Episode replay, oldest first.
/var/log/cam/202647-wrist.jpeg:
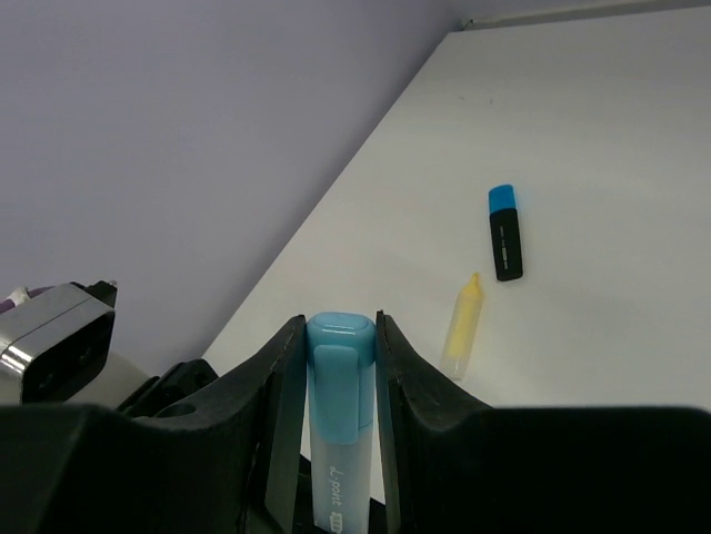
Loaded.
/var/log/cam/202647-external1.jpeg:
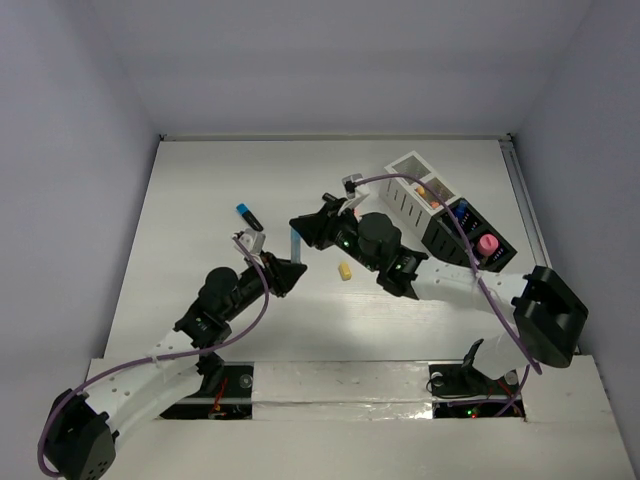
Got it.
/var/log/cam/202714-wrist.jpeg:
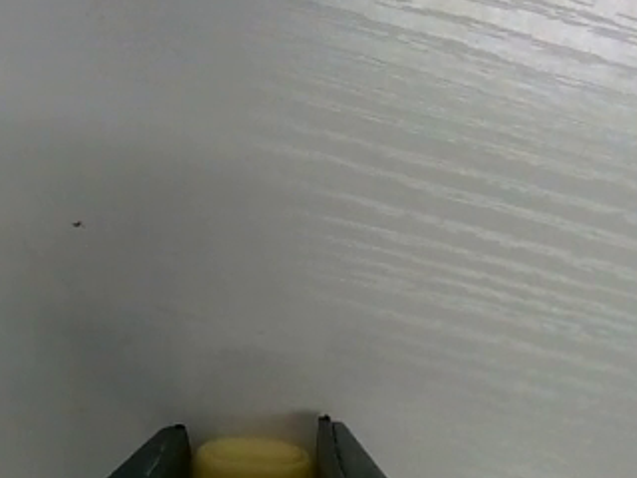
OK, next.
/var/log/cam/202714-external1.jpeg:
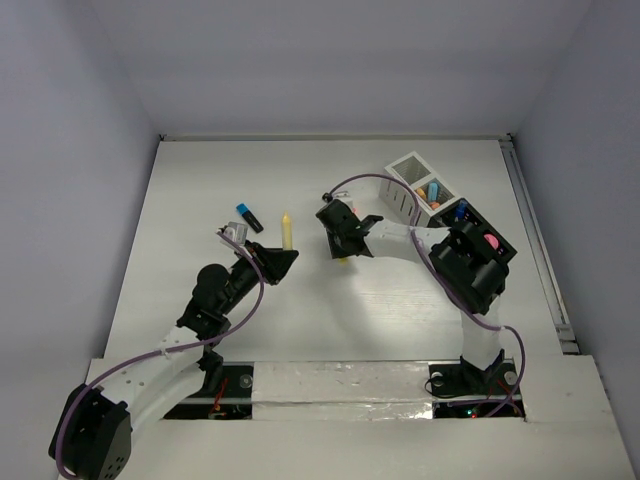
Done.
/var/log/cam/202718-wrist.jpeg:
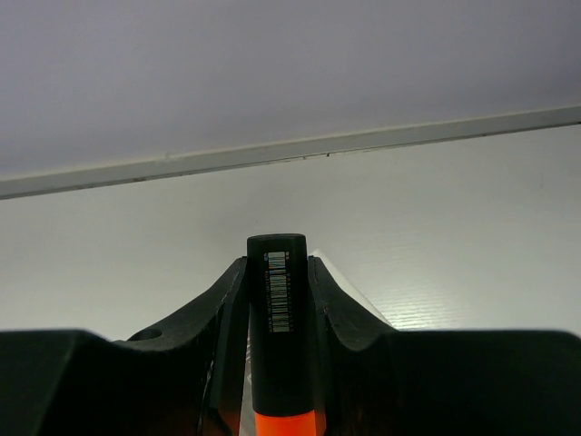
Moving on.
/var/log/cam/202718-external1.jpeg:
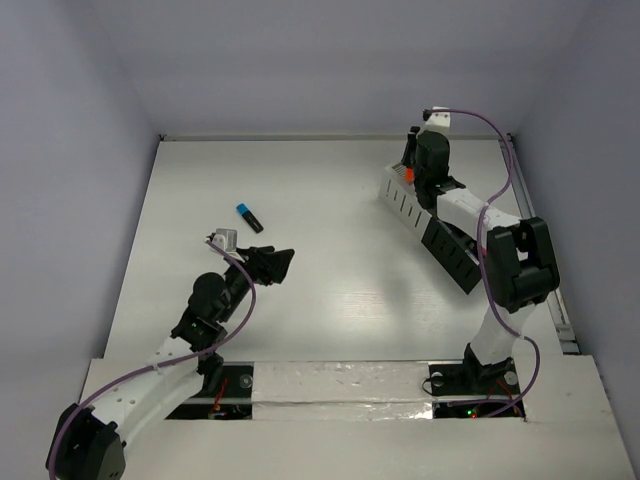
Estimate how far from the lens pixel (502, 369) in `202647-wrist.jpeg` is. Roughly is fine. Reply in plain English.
Maybe 36 centimetres.
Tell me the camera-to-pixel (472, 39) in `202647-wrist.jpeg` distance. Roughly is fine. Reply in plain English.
About 64 centimetres.
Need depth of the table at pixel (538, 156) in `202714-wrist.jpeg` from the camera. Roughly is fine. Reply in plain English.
About 14 centimetres.
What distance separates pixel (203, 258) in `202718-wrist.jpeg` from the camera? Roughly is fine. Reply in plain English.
Close to 35 centimetres.
